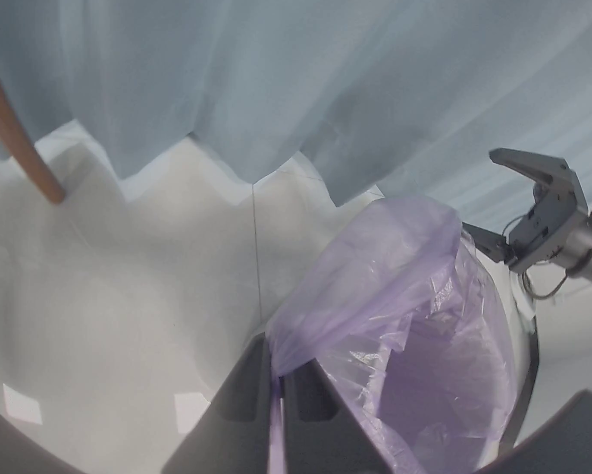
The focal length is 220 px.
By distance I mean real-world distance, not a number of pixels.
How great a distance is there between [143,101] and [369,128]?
326 millimetres

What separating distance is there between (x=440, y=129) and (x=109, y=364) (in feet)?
1.740

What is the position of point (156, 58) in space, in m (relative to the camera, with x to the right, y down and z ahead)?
(-0.123, -0.161, 0.139)

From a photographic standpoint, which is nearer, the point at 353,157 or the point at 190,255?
the point at 190,255

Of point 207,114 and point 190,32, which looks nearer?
point 190,32

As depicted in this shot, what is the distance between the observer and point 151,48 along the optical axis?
12.6cm

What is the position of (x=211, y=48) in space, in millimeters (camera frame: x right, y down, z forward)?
(-95, -222, 197)

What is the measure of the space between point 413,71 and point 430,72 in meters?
0.025

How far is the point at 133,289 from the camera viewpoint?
0.240 m

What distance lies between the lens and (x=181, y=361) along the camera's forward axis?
0.243m

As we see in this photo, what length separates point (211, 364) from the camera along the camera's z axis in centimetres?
26.1

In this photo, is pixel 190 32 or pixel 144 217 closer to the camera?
pixel 190 32

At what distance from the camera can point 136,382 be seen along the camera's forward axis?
204 millimetres

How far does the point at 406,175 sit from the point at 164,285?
0.508 meters

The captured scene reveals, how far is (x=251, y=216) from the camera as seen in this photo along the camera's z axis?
370 millimetres

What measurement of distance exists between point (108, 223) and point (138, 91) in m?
0.188

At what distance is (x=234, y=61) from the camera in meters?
0.205

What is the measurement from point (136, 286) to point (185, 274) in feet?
0.223

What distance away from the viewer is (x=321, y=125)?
0.376 m

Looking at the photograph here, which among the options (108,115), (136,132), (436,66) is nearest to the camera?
(108,115)

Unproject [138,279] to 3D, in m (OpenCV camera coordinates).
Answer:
(-0.203, 0.059, 0.246)

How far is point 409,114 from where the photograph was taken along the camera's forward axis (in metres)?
0.285

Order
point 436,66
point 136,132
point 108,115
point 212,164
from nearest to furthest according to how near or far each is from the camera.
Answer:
point 108,115 < point 136,132 < point 436,66 < point 212,164
